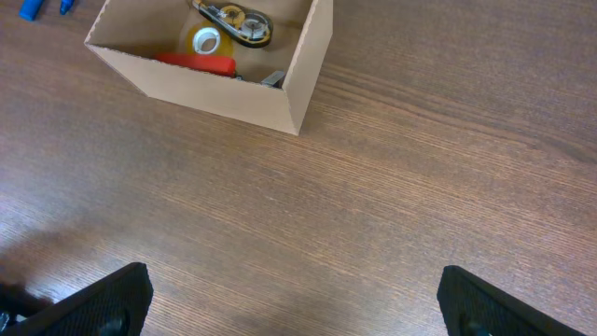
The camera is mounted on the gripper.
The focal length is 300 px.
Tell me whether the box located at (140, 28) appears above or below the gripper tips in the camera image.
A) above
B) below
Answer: A
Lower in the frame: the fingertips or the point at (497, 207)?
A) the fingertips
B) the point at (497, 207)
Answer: A
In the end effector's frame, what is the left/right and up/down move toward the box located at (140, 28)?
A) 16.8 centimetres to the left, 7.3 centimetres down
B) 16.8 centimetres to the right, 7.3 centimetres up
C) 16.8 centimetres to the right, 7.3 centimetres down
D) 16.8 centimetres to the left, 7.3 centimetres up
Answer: D
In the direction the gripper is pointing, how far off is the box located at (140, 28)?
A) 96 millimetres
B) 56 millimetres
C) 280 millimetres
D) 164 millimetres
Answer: C
